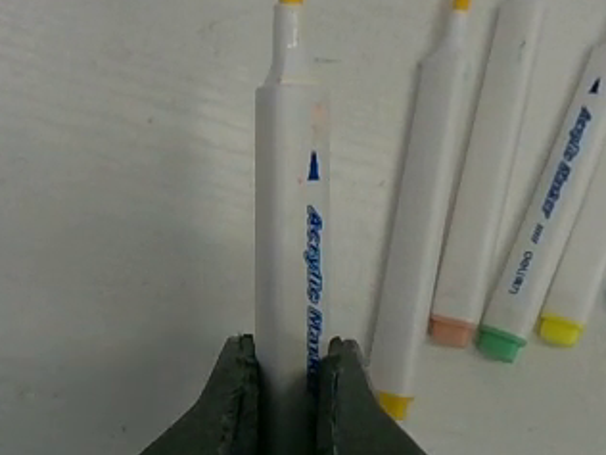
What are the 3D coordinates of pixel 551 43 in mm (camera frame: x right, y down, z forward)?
(70, -52, 206)

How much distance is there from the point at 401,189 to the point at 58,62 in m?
0.087

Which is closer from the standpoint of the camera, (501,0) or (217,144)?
(217,144)

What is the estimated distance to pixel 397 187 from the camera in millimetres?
195

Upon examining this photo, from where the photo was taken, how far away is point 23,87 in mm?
170

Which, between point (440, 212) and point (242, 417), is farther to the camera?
point (440, 212)

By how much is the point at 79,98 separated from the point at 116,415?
0.073m

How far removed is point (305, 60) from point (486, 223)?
0.080 metres

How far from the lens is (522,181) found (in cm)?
20.3

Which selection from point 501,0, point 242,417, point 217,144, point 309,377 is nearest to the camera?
point 242,417

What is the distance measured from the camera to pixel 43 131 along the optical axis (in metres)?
0.171

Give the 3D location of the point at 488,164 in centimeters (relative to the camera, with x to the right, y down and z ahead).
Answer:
(4.9, -1.7, 19.3)

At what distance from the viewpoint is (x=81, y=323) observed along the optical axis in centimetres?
17.3

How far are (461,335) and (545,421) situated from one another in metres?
0.042

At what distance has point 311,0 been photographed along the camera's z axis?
0.188 metres

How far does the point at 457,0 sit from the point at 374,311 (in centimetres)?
8.4

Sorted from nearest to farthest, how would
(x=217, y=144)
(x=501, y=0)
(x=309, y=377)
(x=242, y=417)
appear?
(x=242, y=417)
(x=309, y=377)
(x=217, y=144)
(x=501, y=0)

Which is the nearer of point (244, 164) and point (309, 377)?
point (309, 377)

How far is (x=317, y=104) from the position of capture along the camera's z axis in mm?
132

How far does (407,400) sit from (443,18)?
101 mm

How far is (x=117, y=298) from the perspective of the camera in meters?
0.176

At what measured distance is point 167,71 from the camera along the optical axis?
178 mm

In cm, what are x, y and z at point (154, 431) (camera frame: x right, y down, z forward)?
(-3.5, 4.8, 17.8)
